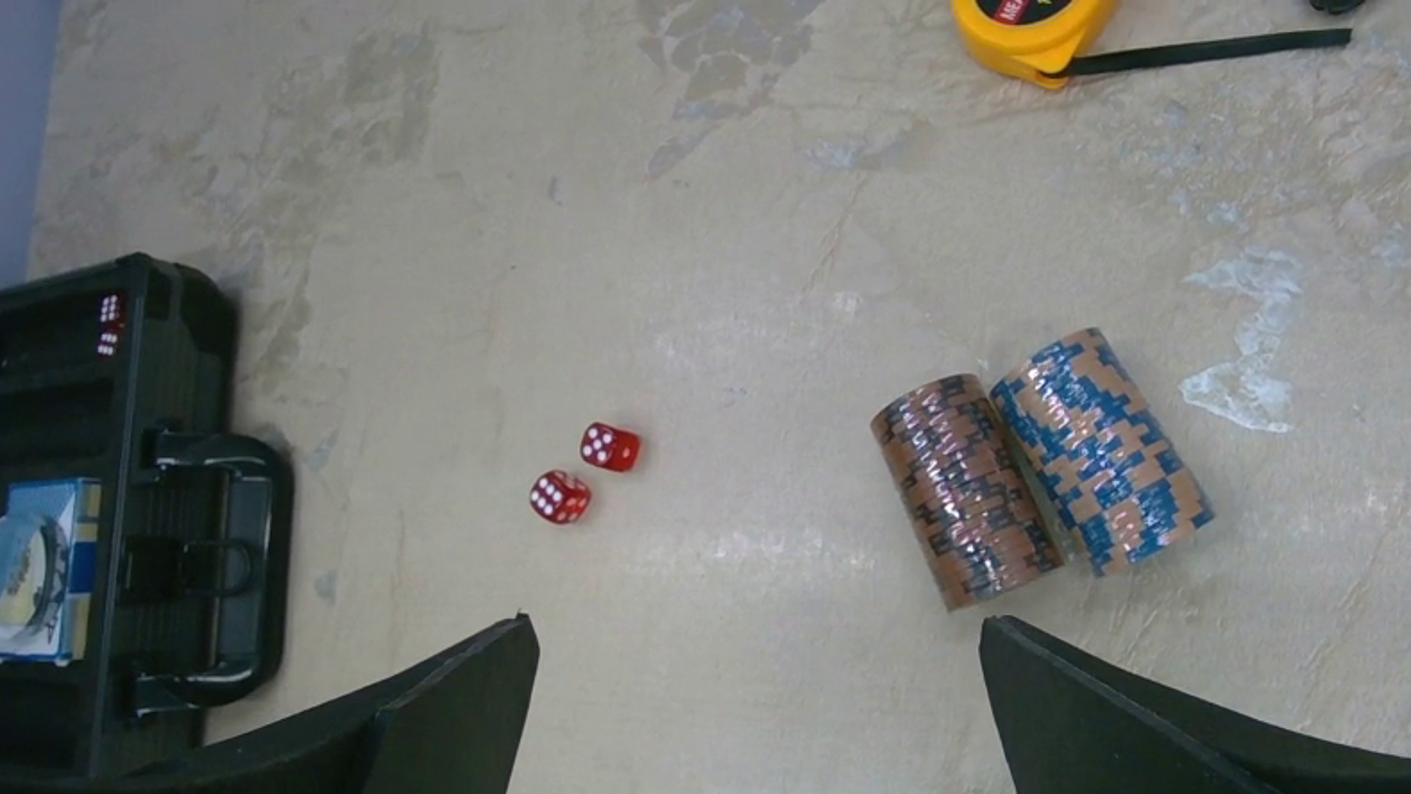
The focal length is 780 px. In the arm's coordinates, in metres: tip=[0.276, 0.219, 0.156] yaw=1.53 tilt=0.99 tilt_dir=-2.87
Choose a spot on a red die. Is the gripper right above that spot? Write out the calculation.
Red die: at (612, 446)
Where the gripper would land: (933, 608)
Error right in the picture ≈ -0.124 m
Error up in the picture ≈ 0.065 m
Picture right, in the arm's axes = (cos(yaw), sin(yaw)) = (cos(1.53), sin(1.53)) = (0.041, 0.999)
Picture up, in the arm's axes = (-sin(yaw), cos(yaw)) = (-0.999, 0.041)
Move = error right × picture right + error up × picture up = -0.124 × (0.041, 0.999) + 0.065 × (-0.999, 0.041) = (-0.070, -0.121) m
Target = tip + move = (0.276, 0.219) + (-0.070, -0.121) = (0.206, 0.098) m
Length of the move = √((-0.070)² + (-0.121)²) = 0.140 m
Lined up (within 0.02 m)? 0.140 ≥ 0.02, so no
